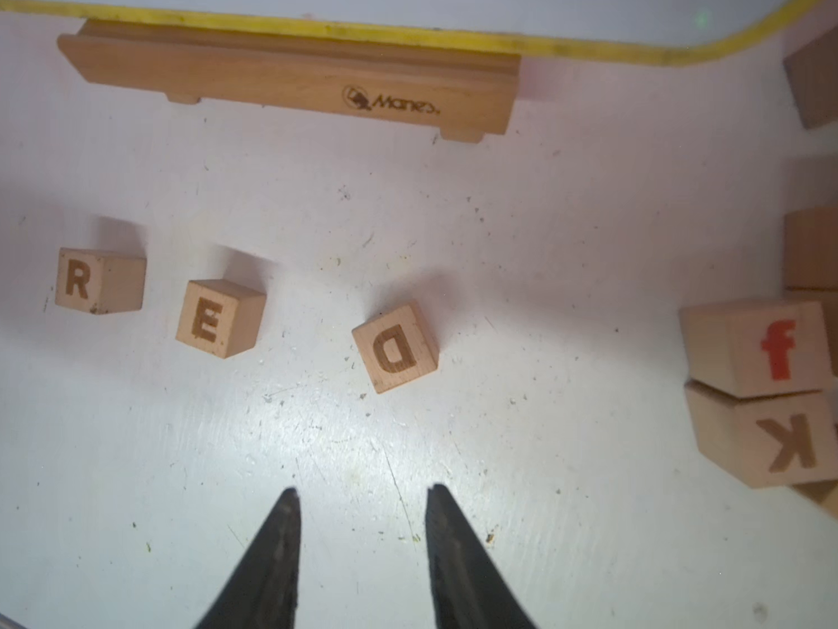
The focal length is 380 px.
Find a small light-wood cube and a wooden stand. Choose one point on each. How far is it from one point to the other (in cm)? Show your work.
Small light-wood cube: pixel (394, 341), depth ≈ 16.8 cm
Wooden stand: pixel (413, 85), depth ≈ 13.4 cm
Difference across the image ≈ 8.9 cm
Depth difference = 16.8 - 13.4 = 3.4 cm
Total distance = √(difference across the image² + depth difference²) = √(8.9² + 3.4²) = 9.5 cm
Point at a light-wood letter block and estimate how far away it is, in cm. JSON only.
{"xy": [100, 278], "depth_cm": 20.4}
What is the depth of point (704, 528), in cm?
17.0
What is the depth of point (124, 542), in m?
0.241
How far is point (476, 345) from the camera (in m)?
0.190
